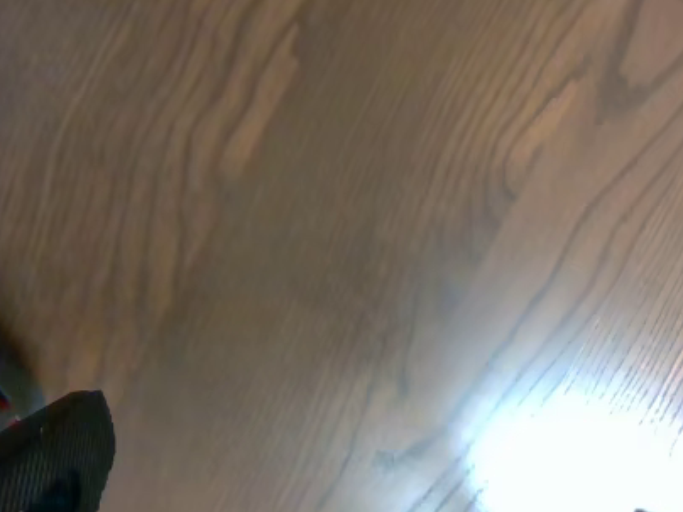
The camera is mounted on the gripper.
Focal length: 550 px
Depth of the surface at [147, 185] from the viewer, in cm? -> The camera is 40.3 cm from the surface at [147, 185].
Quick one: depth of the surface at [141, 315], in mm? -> Roughly 411 mm from the viewpoint.
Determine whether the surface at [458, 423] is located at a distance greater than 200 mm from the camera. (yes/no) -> Yes
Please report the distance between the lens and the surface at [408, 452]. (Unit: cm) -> 40.7 cm.
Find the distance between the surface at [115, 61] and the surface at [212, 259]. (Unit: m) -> Roughly 0.151 m.
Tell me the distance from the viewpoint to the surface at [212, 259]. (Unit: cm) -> 40.4 cm or so.
